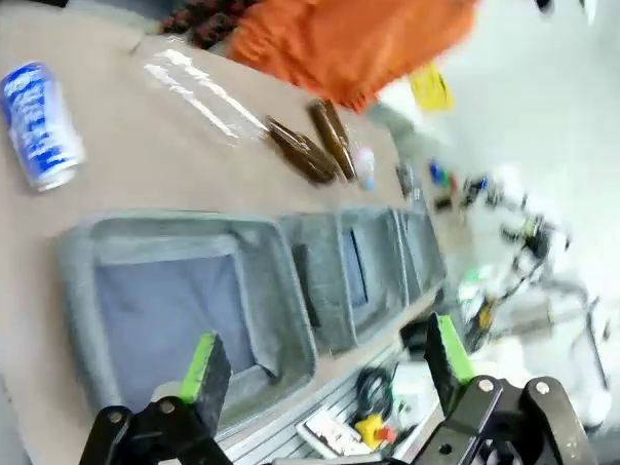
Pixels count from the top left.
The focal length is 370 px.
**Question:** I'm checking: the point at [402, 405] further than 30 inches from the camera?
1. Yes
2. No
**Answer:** 1. Yes

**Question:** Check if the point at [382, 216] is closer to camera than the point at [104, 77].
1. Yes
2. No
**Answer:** 2. No

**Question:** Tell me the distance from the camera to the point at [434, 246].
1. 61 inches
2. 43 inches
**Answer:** 2. 43 inches

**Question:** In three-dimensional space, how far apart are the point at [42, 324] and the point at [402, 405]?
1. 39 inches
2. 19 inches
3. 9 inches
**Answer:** 1. 39 inches

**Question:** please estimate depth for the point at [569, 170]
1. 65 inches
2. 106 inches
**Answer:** 2. 106 inches

